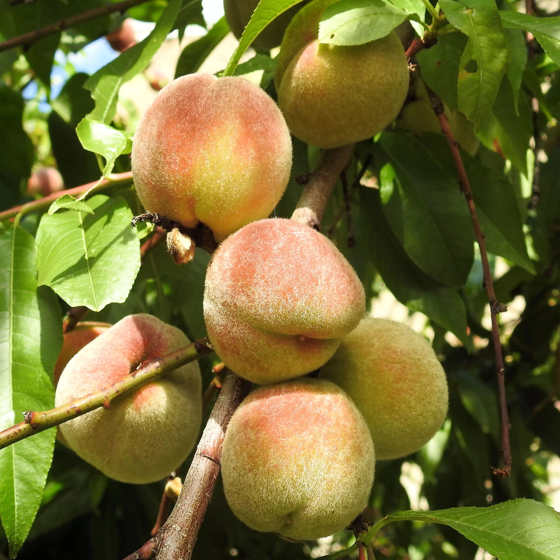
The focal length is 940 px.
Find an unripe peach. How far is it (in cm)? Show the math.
Pixel: (139, 413)
Opposite edges: (129, 315), (137, 483)
Apparent size = √((137 - 129)² + (483 - 315)²) = 168 px
True size ≈ 6.0 cm
Depth = focal length · true size / apparent size = 940 · 6.0 / 168 = 33.6 cm
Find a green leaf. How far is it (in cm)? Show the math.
Pixel: (407, 271)
Opposite edges: (360, 189), (467, 345)
Apparent size = √((467 - 360)² + (345 - 189)²) = 189 px
True size ≈ 8.3 cm
Depth = focal length · true size / apparent size = 940 · 8.3 / 189 = 41.3 cm
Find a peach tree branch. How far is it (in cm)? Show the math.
Pixel: (488, 283)
Opposite edges: (426, 87), (510, 471)
Apparent size = √((510 - 426)² + (471 - 87)²) = 393 px
True size ≈ 15.5 cm
Depth = focal length · true size / apparent size = 940 · 15.5 / 393 = 37.1 cm
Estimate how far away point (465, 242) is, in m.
0.40
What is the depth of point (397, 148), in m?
0.42
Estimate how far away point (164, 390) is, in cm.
33.3
